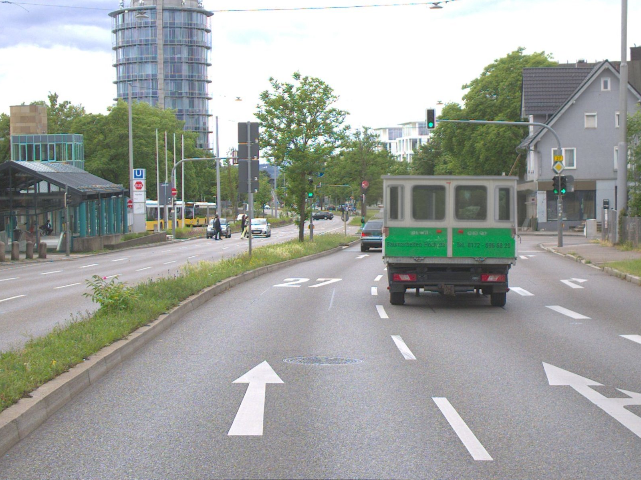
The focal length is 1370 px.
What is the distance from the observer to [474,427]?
10087mm

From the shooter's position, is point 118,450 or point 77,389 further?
point 77,389

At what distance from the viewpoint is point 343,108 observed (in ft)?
196

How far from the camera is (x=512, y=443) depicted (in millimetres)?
9519

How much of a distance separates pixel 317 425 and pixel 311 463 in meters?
1.46

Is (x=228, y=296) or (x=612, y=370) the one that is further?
(x=228, y=296)

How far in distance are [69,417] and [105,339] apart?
12.3ft

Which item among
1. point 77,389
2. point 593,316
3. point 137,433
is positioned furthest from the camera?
point 593,316

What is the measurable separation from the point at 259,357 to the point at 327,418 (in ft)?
14.3

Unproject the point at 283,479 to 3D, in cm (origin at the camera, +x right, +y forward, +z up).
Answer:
(-22, 803, -139)

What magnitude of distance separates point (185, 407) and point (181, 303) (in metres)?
9.12

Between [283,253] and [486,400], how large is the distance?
99.5 feet

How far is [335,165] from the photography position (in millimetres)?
62762

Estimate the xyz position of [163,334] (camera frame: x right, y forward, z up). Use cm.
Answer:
(-191, 1669, -115)

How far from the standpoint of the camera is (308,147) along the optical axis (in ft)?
186

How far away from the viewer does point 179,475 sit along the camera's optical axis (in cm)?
817

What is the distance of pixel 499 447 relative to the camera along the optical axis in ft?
30.3

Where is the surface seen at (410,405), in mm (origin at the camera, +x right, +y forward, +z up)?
(739, 11262, -1349)

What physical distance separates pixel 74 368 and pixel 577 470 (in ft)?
16.8

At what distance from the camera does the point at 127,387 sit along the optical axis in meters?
12.2

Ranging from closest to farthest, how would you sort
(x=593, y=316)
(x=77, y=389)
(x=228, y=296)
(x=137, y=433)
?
(x=137, y=433) < (x=77, y=389) < (x=593, y=316) < (x=228, y=296)

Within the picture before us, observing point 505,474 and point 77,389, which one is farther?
point 77,389

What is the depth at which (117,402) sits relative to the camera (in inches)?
439
